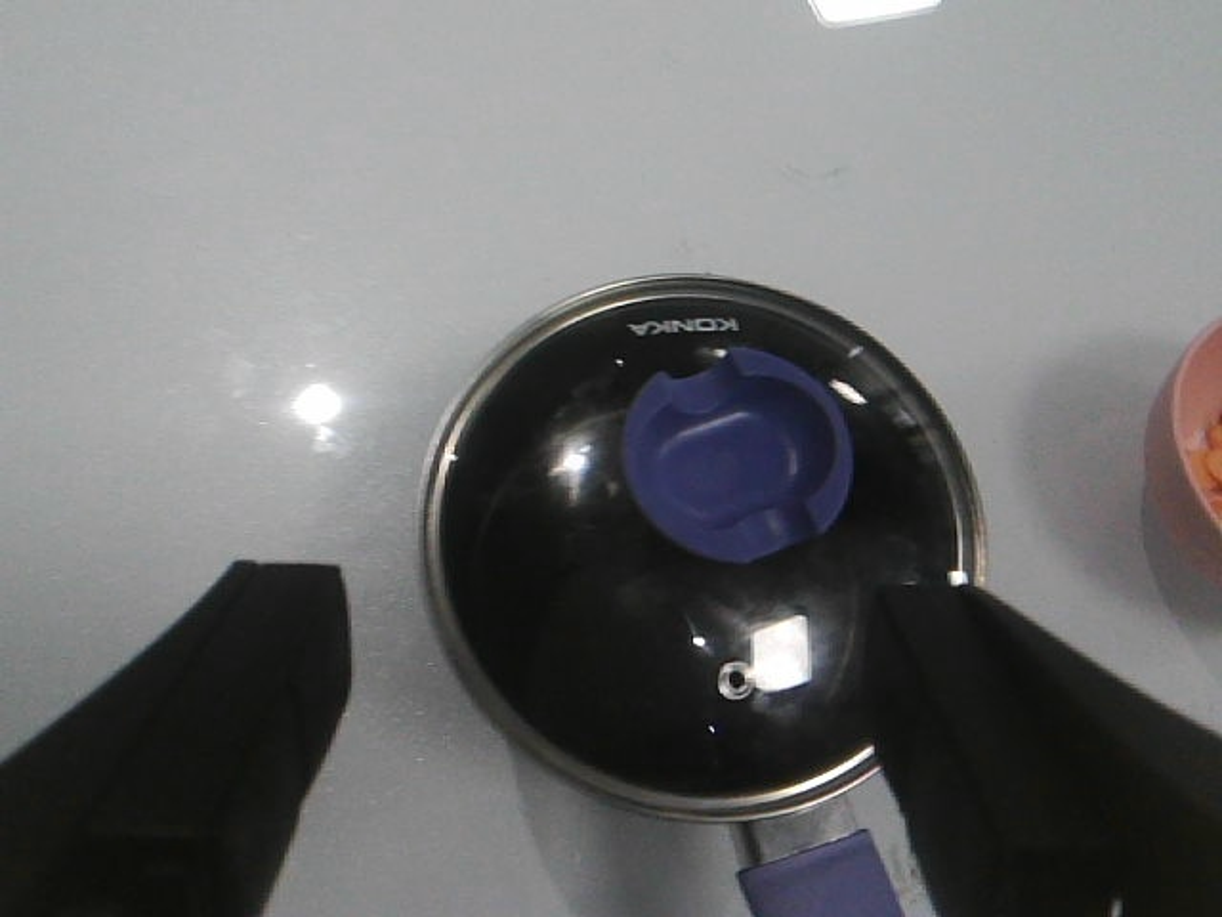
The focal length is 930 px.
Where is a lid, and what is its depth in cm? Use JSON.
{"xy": [680, 679], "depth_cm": 26.0}
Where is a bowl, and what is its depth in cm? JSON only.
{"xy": [1186, 409], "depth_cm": 37.1}
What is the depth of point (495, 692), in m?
0.263
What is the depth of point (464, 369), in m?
0.396
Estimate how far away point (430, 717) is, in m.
0.336
